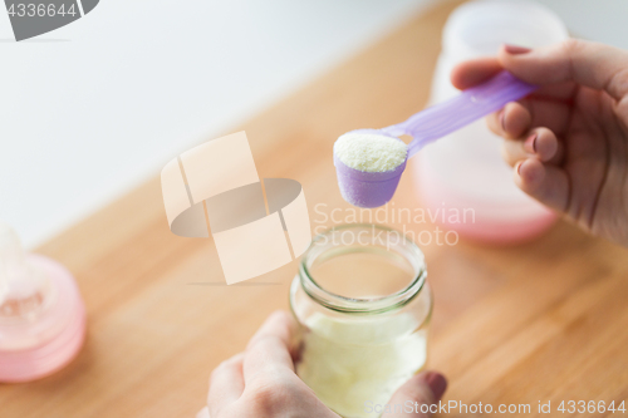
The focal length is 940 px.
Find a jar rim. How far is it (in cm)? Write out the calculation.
Position in the image: (362, 301)
Opposite edges: (300, 279), (425, 280)
Size in pixels = √((425 − 300)² + (280 − 279)²) = 125 px
Real size ≈ 5.4 cm
Depth = focal length × real size ÷ size in pixels = 940 × 5.4 ÷ 125 = 40.6 cm
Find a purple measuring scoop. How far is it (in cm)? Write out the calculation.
Position in the image: (427, 134)
Opposite edges: (342, 192), (515, 77)
Size in pixels = √((515 − 342)² + (192 − 77)²) = 208 px
Real size ≈ 9.6 cm
Depth = focal length × real size ÷ size in pixels = 940 × 9.6 ÷ 208 = 43.4 cm
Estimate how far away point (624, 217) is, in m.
0.485
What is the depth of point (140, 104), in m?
0.567
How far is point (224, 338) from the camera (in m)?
0.478
